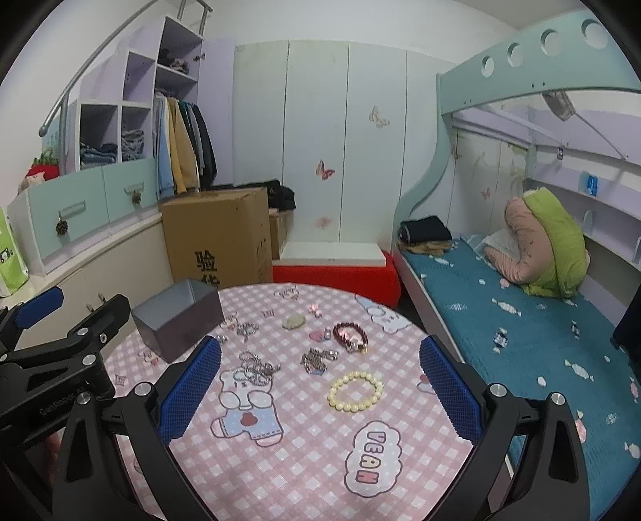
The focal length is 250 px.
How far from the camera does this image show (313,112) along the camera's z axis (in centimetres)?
137.0

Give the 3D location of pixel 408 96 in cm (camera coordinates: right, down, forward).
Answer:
(57.7, -114.3, 128.7)

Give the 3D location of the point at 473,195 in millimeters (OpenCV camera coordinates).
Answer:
(1134, -539, 1544)

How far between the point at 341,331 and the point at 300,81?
5.214 ft

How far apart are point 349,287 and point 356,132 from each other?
3.278 feet

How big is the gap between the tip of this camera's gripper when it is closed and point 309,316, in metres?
0.32

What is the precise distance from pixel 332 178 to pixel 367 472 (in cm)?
159.0

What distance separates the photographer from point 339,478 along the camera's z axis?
182mm

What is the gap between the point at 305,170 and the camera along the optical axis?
1.54 m

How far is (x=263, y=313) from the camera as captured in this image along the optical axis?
45.0 cm

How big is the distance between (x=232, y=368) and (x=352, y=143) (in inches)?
59.75

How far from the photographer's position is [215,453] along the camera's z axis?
7.82 inches

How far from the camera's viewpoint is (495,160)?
1408mm

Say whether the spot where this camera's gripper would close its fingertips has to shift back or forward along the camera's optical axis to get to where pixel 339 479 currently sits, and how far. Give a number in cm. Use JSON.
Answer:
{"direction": "forward", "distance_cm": 5.1}

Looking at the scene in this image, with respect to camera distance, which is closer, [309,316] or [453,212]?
[309,316]

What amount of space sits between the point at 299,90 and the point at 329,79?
0.689 ft

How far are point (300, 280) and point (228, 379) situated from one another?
115.7 centimetres

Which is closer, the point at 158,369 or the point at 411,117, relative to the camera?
the point at 158,369

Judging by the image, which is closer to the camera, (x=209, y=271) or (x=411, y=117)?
(x=209, y=271)

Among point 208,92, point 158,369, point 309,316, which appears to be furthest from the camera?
point 208,92

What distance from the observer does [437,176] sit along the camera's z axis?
149.3cm

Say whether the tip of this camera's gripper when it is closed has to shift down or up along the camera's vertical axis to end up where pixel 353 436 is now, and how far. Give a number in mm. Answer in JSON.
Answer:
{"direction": "down", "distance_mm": 153}

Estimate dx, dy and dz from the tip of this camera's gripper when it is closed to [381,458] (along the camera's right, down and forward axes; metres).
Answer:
(0.063, 0.167, 0.072)

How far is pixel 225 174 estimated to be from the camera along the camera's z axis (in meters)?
1.48

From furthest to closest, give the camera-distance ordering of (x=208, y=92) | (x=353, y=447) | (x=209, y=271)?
(x=208, y=92), (x=209, y=271), (x=353, y=447)

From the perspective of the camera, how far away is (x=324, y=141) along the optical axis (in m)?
1.46

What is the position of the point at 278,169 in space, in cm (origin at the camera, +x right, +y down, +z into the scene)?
(-28.6, -65.3, 153.4)
